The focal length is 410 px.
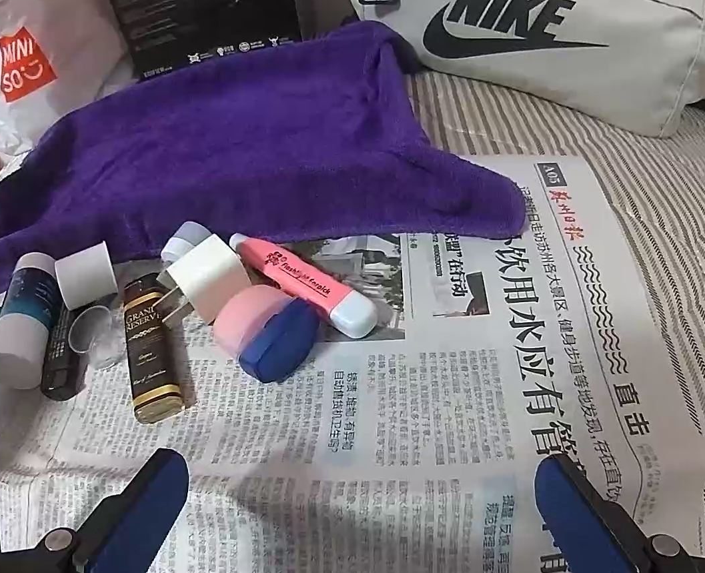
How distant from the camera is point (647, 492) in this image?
0.103 meters

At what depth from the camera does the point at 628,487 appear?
105mm

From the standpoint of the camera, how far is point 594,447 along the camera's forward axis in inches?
4.67

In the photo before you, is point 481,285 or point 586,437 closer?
point 586,437

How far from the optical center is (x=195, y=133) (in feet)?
0.968

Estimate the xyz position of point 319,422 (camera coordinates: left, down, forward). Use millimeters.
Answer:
(12, 49, 143)

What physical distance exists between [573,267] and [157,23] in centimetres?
47.8

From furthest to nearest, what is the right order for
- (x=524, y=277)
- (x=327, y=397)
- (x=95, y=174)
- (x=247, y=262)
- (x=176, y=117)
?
(x=176, y=117) → (x=95, y=174) → (x=247, y=262) → (x=524, y=277) → (x=327, y=397)

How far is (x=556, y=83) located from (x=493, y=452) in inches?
10.88

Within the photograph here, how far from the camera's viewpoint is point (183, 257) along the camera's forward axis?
0.177 metres

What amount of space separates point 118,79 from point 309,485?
51.3 cm

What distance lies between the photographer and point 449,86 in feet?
1.002

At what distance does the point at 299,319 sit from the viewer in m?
0.154

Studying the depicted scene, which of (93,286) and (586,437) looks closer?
(586,437)

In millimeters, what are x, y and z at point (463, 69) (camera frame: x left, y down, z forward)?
(-89, -184, 299)

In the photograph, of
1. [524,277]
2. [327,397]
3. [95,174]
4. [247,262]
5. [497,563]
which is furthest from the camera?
[95,174]

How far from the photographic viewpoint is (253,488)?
127 mm

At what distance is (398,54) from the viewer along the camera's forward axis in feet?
0.978

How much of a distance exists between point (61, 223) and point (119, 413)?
0.124m

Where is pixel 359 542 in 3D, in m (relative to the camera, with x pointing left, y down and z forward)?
(-0.002, 0.081, 0.112)

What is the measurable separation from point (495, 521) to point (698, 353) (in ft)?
0.420

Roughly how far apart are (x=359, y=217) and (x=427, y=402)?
95 millimetres

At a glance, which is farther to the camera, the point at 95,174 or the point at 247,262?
the point at 95,174
